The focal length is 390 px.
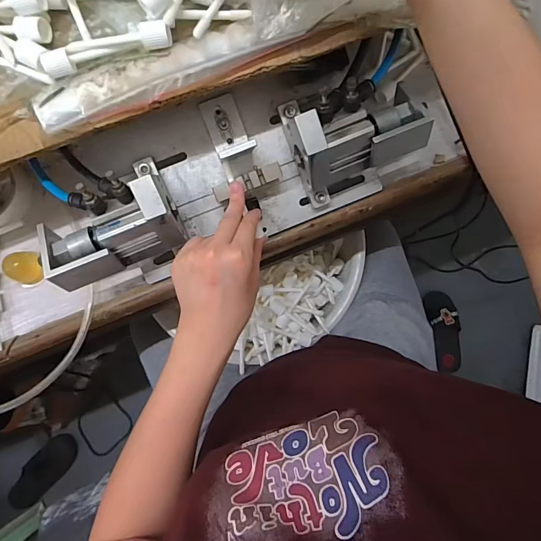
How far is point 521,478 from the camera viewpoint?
0.766 ft

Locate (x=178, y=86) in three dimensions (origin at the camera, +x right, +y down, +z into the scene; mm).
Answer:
(-72, -144, 302)

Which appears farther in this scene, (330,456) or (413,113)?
(413,113)

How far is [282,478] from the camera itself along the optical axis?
268 millimetres

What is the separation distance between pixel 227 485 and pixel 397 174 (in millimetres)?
370

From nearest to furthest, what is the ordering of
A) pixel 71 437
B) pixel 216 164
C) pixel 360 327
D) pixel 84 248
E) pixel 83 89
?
pixel 83 89 → pixel 84 248 → pixel 216 164 → pixel 360 327 → pixel 71 437

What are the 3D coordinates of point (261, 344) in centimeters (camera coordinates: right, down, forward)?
(-1.4, 11.2, 58.8)

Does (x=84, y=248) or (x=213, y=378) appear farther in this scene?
(x=84, y=248)

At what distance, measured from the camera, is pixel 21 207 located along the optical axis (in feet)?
1.43

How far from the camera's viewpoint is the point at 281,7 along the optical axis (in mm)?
293

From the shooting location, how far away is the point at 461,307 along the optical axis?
3.699 feet

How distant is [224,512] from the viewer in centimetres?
25.0

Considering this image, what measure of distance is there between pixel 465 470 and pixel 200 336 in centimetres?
21.5

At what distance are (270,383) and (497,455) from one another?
0.26 meters

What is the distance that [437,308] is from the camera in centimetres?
114.8

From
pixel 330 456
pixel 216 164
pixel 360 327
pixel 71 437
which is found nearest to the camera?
pixel 330 456

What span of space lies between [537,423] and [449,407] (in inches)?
2.13

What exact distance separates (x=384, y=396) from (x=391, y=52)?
1.022 feet

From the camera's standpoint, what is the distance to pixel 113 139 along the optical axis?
0.40 meters

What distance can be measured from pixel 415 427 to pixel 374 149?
0.810ft

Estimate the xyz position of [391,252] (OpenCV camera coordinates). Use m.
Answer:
(0.208, -0.031, 0.665)

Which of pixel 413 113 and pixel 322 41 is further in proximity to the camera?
pixel 413 113

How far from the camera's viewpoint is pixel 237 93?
1.277ft
